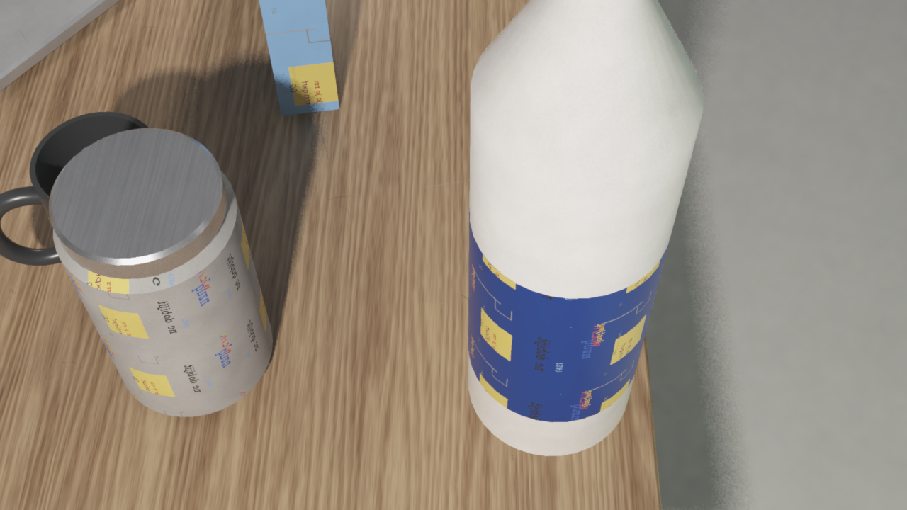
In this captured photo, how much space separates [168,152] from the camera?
52.7 centimetres

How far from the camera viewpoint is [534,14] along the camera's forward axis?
39.8cm

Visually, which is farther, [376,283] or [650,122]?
[376,283]

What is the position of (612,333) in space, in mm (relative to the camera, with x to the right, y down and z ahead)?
(70, 34, 504)

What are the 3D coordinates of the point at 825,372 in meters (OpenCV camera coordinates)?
(0.485, 0.153, 1.490)

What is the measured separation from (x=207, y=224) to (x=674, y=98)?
21.6cm

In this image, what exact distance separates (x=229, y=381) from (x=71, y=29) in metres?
0.31

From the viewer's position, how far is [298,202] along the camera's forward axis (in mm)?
695

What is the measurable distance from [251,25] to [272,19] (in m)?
0.12

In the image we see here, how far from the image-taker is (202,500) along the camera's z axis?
1.928 feet

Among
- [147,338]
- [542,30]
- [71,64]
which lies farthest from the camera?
[71,64]

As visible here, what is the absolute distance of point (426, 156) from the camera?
0.71 metres

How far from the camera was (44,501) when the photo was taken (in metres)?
0.59

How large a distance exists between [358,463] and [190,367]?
10.2cm

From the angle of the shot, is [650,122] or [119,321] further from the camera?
[119,321]

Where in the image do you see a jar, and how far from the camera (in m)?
[164, 269], 0.503 m

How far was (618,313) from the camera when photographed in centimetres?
49.0

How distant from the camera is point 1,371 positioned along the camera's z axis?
0.63 meters
